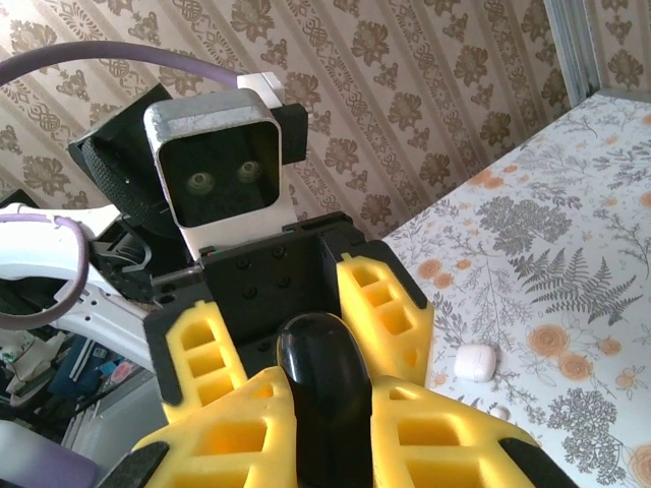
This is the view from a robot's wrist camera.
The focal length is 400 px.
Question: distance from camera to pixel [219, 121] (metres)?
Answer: I'd estimate 0.127 m.

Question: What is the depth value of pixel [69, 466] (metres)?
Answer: Roughly 0.680 m from the viewpoint.

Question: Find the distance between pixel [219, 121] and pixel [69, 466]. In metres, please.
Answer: Best guess: 0.811 m.

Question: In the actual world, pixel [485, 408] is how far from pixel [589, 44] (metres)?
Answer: Just about 0.675 m.

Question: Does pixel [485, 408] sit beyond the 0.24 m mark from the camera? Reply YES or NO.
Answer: YES

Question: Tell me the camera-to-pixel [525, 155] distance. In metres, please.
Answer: Close to 0.697 m.

